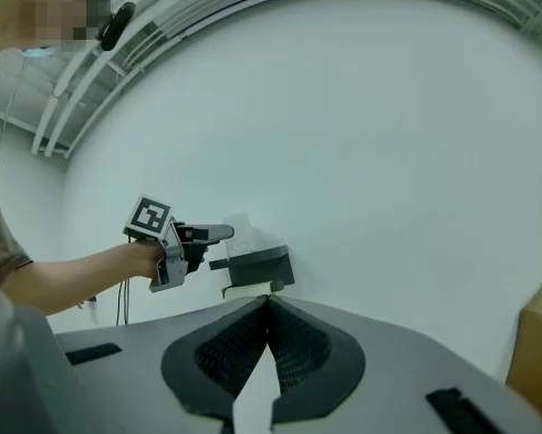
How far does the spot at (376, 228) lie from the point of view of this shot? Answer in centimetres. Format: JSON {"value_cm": 35.8}
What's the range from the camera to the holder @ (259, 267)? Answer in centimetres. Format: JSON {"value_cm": 40.8}
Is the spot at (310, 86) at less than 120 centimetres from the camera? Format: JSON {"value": true}
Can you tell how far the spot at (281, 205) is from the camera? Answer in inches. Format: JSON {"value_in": 16.9}
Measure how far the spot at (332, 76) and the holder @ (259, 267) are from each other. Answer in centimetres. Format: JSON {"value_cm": 65.5}
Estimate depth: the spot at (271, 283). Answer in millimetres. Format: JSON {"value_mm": 320}
